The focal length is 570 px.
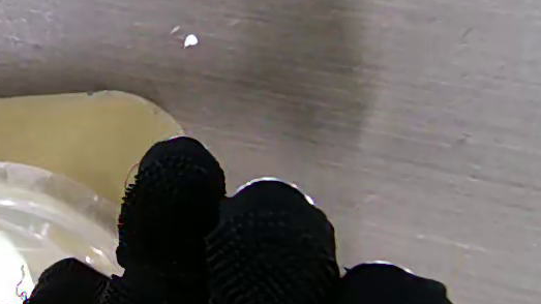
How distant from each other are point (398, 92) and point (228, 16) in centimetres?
4.8

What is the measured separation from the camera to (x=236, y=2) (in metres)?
0.151

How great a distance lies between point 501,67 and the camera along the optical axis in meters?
0.151

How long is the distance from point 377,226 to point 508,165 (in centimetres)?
4.2

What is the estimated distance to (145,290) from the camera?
0.344 feet

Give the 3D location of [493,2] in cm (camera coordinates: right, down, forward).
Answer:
(4.6, -3.2, 14.1)

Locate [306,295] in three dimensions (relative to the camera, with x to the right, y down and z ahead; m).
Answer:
(0.005, 0.024, 0.098)

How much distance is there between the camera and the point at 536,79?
0.151m

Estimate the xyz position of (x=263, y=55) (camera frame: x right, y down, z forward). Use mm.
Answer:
(-3, -26, 160)

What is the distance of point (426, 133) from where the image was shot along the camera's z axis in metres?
0.167

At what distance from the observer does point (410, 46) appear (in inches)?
5.93

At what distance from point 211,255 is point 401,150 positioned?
8.6 cm

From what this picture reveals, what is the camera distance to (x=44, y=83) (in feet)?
0.592

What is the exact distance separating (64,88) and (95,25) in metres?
0.030

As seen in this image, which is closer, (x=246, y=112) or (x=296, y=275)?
(x=296, y=275)

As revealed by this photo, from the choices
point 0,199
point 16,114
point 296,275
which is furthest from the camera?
point 16,114

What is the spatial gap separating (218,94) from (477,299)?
108 millimetres

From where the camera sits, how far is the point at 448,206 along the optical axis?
0.182 meters

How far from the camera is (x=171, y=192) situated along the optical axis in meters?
0.105

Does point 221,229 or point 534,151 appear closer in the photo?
point 221,229

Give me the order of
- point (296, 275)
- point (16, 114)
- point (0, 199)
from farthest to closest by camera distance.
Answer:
point (16, 114), point (0, 199), point (296, 275)

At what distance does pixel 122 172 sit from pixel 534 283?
0.128 meters
